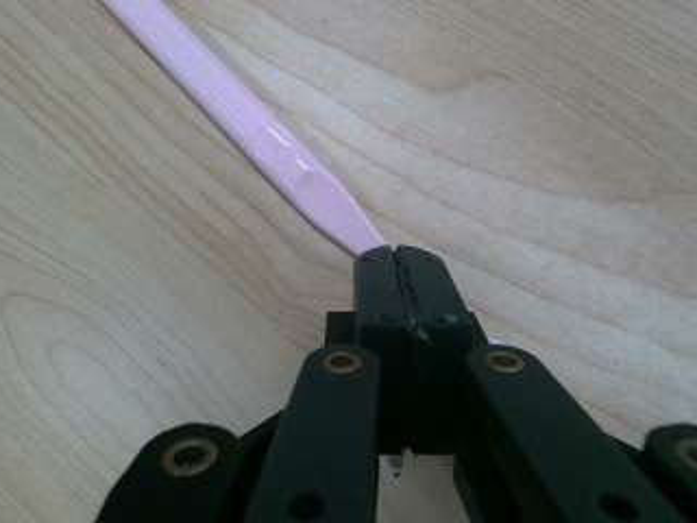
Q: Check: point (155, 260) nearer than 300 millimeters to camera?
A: yes
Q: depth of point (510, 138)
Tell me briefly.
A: Around 114 millimeters.
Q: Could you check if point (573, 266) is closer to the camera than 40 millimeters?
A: no
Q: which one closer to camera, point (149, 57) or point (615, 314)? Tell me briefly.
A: Point (615, 314) is in front.
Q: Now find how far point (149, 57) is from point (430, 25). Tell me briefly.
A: Approximately 81 millimeters.
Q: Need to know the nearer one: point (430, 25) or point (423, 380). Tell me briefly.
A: Point (423, 380) is closest.
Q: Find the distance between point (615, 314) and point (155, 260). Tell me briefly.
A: It comes to 115 millimeters.
